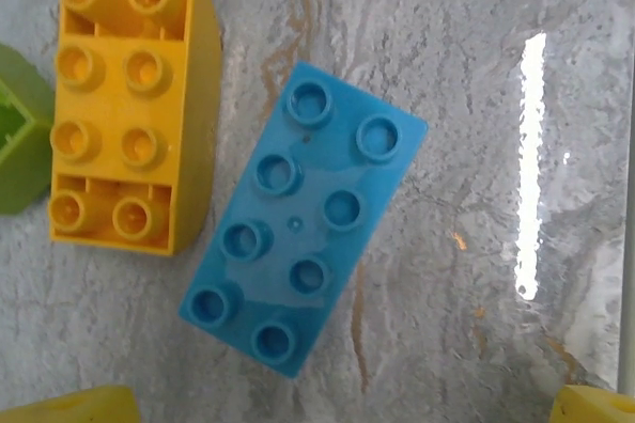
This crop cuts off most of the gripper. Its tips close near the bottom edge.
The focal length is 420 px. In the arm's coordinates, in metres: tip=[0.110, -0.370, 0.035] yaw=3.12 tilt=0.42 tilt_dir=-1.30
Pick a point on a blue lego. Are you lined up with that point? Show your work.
Blue lego: at (303, 217)
Going straight down, the gripper lands at: (352, 380)
Gap right in the image ≈ -0.008 m
Gap up in the image ≈ 0.043 m
Image right, in the arm's axes = (cos(yaw), sin(yaw)) = (cos(3.12), sin(3.12)) = (-1.000, 0.022)
Image up, in the arm's axes = (-sin(yaw), cos(yaw)) = (-0.022, -1.000)
Move = gap right × image right + gap up × image up = -0.008 × (-1.000, 0.022) + 0.043 × (-0.022, -1.000) = (0.007, -0.043) m
Goal = tip + move = (0.110, -0.370) + (0.007, -0.043) = (0.117, -0.413) m
Distance to move = √(0.007² + (-0.043)²) = 0.044 m
Lined up (within 0.02 m)? 0.044 ≥ 0.02, so no
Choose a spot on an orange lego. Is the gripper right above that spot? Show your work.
Orange lego: at (134, 119)
Going straight down, the gripper lands at: (352, 380)
Gap right in the image ≈ -0.045 m
Gap up in the image ≈ 0.065 m
Image right, in the arm's axes = (cos(yaw), sin(yaw)) = (cos(3.12), sin(3.12)) = (-1.000, 0.022)
Image up, in the arm's axes = (-sin(yaw), cos(yaw)) = (-0.022, -1.000)
Move = gap right × image right + gap up × image up = -0.045 × (-1.000, 0.022) + 0.065 × (-0.022, -1.000) = (0.044, -0.066) m
Goal = tip + move = (0.110, -0.370) + (0.044, -0.066) = (0.154, -0.436) m
Distance to move = √(0.044² + (-0.066)²) = 0.079 m
Lined up (within 0.02 m)? 0.079 ≥ 0.02, so no
